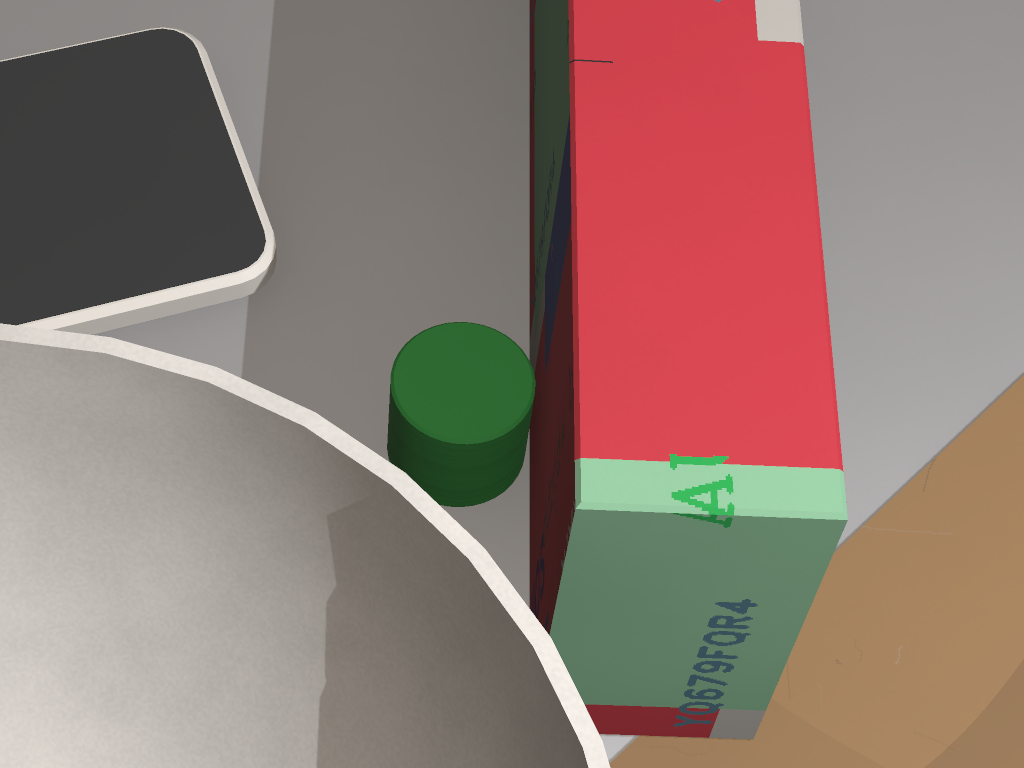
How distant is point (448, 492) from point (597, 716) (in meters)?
0.054

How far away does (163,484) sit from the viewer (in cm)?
34.2

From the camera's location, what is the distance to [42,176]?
43.2 centimetres

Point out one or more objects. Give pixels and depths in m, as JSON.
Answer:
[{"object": "cylinder", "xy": [460, 412], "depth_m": 0.390}]

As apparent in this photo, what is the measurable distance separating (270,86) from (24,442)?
14.3 cm

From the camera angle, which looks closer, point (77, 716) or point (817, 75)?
point (77, 716)

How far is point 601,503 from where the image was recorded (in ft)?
1.026

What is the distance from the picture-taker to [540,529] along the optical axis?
1.237 ft

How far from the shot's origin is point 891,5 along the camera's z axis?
48.7 cm

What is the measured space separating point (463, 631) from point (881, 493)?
0.413 feet

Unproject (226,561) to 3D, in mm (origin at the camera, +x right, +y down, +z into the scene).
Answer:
(-47, 29, 347)

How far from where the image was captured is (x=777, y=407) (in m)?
0.324

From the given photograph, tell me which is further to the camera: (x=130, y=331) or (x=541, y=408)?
(x=130, y=331)

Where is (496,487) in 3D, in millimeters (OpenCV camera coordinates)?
(-3, 20, 405)

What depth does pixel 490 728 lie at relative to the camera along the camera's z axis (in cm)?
32.2

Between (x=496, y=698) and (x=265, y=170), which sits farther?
(x=265, y=170)

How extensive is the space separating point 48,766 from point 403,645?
0.239 feet

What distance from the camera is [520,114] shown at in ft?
1.514
